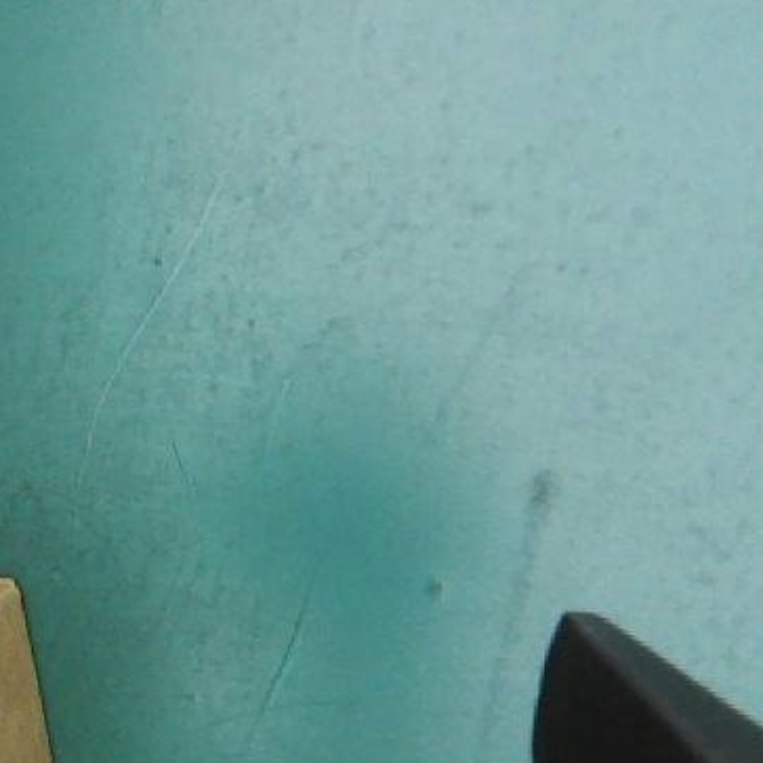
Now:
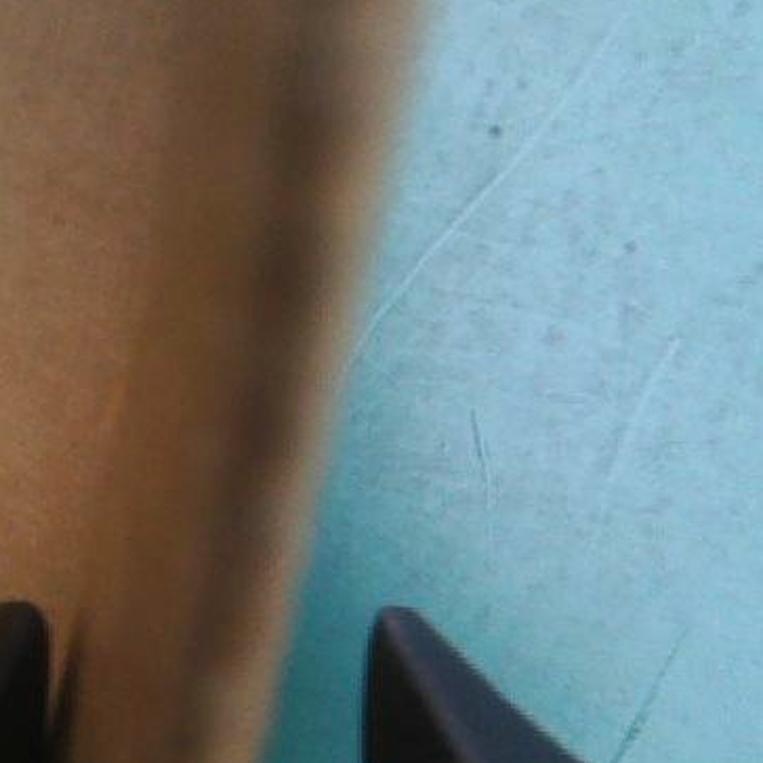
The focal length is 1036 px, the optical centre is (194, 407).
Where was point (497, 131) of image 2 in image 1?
[157, 261]
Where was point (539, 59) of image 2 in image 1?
[176, 210]
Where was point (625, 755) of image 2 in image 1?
[295, 637]
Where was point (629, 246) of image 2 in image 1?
[250, 322]
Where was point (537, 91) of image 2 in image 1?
[178, 231]
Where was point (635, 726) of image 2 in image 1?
[299, 619]
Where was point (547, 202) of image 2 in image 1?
[197, 302]
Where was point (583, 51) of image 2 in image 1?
[202, 200]
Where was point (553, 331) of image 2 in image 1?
[213, 383]
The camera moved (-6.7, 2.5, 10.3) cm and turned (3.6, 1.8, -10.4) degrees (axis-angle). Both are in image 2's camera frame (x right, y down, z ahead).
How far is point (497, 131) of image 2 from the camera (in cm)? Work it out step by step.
Match in image 1: (157, 261)
Lens distortion: small
With the camera's turn undone = (157, 261) rotated by (-3.6, -1.8, 10.4) degrees = (146, 319)
Parallax in x = 146 - 497 = -351 px
Pixels from centre = 146 - 194 = -48 px
Depth = (focal length · move right - pixels from centre · move ahead) / parallax = (1036 · (-6.7) - (-48) · 10.3) / (-351) = (-6941.2 - (-494.4)) / (-351) = -6446.8 / (-351) = 18.4 cm
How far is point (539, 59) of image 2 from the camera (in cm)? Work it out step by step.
Match in image 1: (176, 210)
Lens distortion: small
With the camera's turn undone = (176, 210) rotated by (-3.6, -1.8, 10.4) degrees = (174, 273)
Parallax in x = 174 - 539 = -365 px
Pixels from centre = 174 - 194 = -20 px
Depth = (focal length · move right - pixels from centre · move ahead) / parallax = (1036 · (-6.7) - (-20) · 10.3) / (-365) = (-6941.2 - (-206)) / (-365) = -6735.2 / (-365) = 18.5 cm
